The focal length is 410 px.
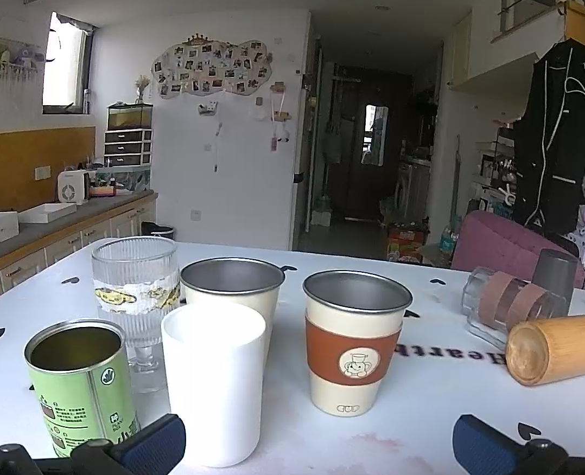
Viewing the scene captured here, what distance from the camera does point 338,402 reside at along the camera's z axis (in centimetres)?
29.0

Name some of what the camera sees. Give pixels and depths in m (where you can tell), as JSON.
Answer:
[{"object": "ribbed glass", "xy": [127, 290]}, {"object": "cream steel cup", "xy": [234, 291]}, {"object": "white cup", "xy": [213, 381], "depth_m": 0.206}, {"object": "grey cup", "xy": [557, 270], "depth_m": 0.456}, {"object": "brown sleeve", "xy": [354, 343], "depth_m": 0.270}, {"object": "wooden cup", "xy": [557, 348], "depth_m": 0.316}]

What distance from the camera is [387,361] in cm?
28.7

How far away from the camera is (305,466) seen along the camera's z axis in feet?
0.790

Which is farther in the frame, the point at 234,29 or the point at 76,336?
the point at 234,29

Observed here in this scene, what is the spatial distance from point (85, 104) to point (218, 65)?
108.9cm

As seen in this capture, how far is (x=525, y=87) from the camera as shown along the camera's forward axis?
172.1 centimetres

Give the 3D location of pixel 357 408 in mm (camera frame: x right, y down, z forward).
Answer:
(51, 132, 293)

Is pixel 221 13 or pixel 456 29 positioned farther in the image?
pixel 221 13

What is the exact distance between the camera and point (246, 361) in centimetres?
21.3

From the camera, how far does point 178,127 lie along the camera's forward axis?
2.832 meters

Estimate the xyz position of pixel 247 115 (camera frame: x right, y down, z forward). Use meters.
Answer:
(-0.322, -0.874, 2.775)

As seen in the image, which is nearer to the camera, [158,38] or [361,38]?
[158,38]

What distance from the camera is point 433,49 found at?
3045mm

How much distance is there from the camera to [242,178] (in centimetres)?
288.3

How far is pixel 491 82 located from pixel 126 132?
239.5 centimetres

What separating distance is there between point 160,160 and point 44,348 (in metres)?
2.862

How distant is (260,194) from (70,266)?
2.321 m
